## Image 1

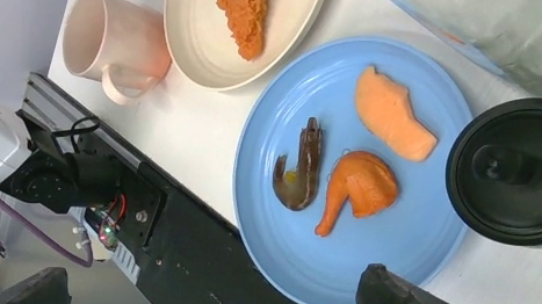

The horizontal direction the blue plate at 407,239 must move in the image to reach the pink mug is left.
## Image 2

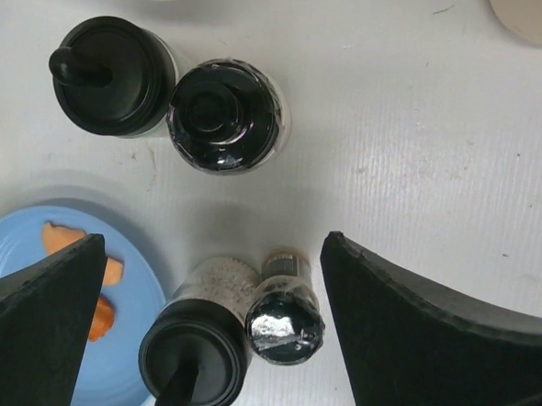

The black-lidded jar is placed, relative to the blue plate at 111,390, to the right in this shot.
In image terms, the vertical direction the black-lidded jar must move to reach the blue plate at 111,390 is down.
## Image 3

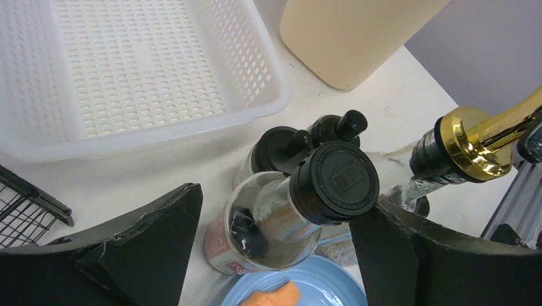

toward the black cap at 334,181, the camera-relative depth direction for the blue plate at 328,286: closer
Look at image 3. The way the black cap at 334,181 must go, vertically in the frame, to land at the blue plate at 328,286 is down.
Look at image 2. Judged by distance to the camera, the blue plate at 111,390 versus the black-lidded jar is farther.
